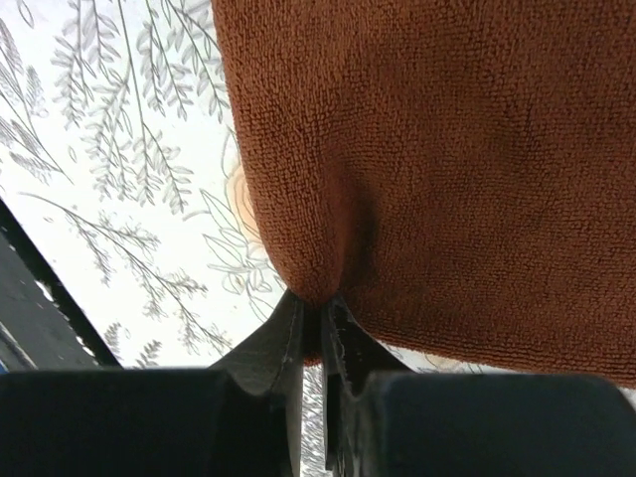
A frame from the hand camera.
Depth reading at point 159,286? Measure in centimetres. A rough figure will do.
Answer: approximately 17 centimeters
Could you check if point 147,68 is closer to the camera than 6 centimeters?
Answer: no
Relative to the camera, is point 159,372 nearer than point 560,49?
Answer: yes
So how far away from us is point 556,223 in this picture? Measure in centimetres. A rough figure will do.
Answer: approximately 12 centimeters
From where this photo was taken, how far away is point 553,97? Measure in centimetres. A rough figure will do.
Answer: approximately 11 centimeters
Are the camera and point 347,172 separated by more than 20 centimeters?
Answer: no
